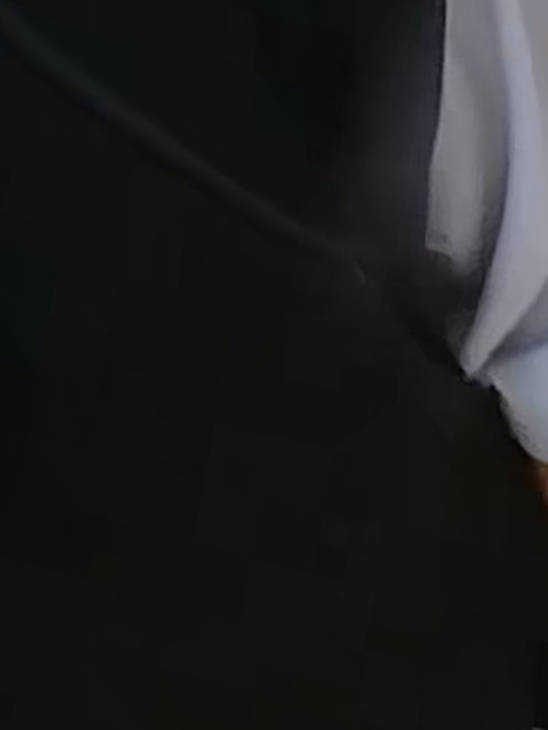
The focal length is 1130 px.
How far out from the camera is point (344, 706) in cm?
53.0

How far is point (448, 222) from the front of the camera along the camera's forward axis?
33.6cm

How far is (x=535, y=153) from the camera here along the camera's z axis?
12.63 inches

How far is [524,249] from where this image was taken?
0.34m

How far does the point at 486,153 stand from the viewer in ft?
1.04

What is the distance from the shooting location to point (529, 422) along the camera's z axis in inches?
14.75

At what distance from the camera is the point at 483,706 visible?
508 millimetres

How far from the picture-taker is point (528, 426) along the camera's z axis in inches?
14.81
